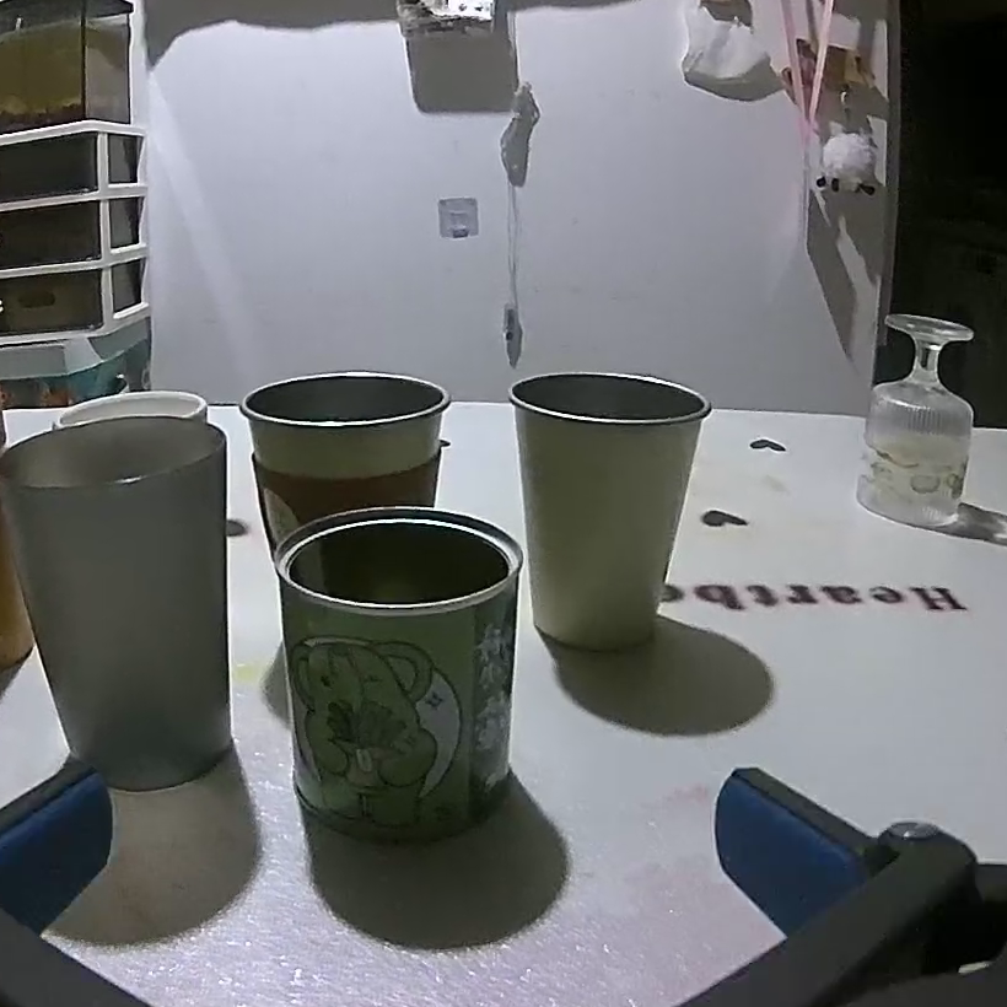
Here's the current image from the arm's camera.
Query: If a person has spotted the grey tumbler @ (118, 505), is looking rightward in the picture the right advice for finding the green patterned tin cup?
Result: yes
Query: After a quarter turn clockwise, is the grey tumbler above or below the green patterned tin cup?
Result: above
Query: Scanning the photo from top to bottom, which of the green patterned tin cup or the grey tumbler would you reach last?
Result: the green patterned tin cup
